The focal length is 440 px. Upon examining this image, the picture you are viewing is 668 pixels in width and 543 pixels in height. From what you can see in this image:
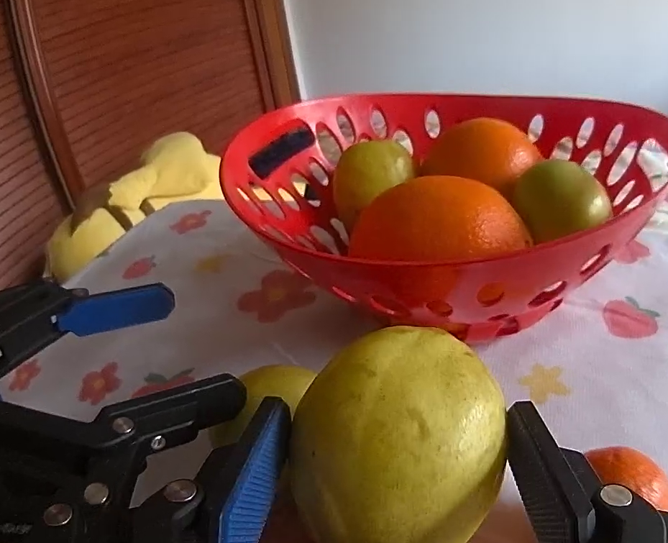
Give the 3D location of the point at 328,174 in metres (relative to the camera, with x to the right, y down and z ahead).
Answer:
(-0.005, -0.066, 0.297)

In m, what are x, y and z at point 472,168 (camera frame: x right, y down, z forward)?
(0.077, -0.059, 0.237)

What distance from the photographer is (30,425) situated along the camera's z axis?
109 millimetres

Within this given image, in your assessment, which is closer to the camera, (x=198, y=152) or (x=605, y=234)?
(x=605, y=234)

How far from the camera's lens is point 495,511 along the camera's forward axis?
5.58 inches

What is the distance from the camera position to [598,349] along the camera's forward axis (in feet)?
0.633

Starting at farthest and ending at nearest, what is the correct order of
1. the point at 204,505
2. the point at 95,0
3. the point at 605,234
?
the point at 95,0 → the point at 605,234 → the point at 204,505

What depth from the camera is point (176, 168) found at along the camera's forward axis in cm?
69.7

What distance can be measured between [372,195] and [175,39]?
0.939m

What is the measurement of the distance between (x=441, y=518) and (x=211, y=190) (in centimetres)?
70.1

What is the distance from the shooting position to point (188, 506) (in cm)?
7.1

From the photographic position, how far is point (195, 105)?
1.023 meters

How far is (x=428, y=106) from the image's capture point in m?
0.315

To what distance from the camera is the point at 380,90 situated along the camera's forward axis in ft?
6.872

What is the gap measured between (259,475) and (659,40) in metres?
2.070

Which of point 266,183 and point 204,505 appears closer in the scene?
point 204,505

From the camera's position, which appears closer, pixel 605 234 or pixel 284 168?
pixel 605 234

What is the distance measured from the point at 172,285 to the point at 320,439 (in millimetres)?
259

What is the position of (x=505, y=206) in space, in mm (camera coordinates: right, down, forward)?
(77, -30, 188)

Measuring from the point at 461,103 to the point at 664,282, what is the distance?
193 mm

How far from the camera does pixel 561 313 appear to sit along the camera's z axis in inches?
8.70

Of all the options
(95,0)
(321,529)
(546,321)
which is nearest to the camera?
(321,529)

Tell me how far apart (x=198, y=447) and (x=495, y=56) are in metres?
2.006
